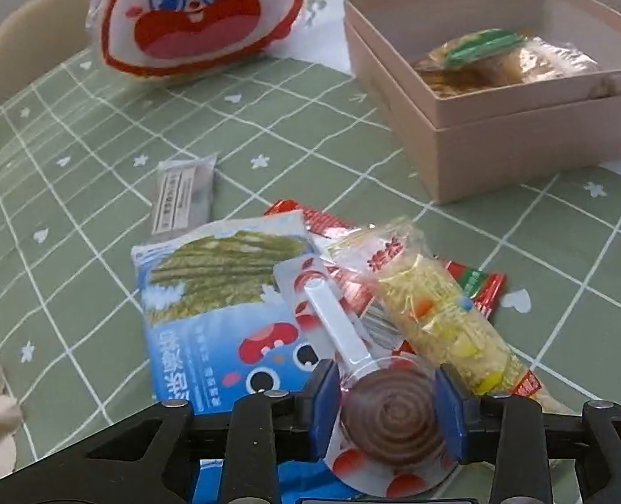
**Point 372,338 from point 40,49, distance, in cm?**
Approx. 95.3cm

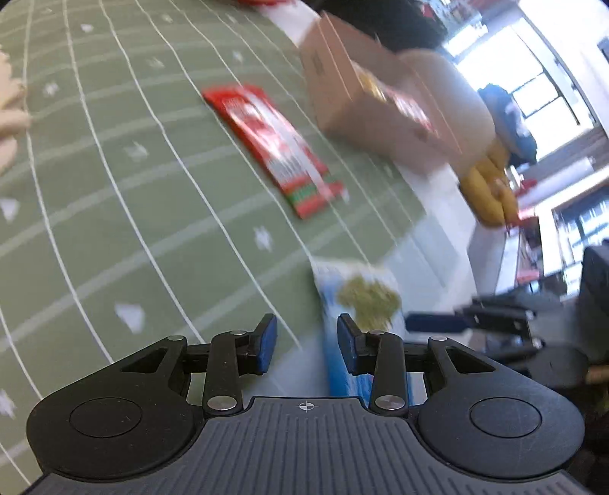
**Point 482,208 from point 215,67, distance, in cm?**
Approx. 187.3cm

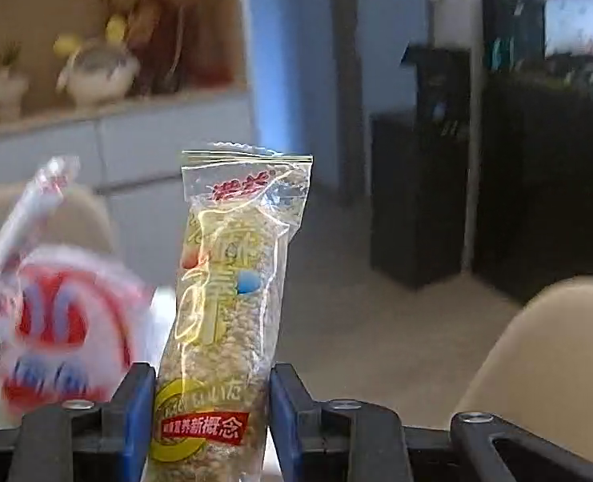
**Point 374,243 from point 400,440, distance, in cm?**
Approx. 262.6cm

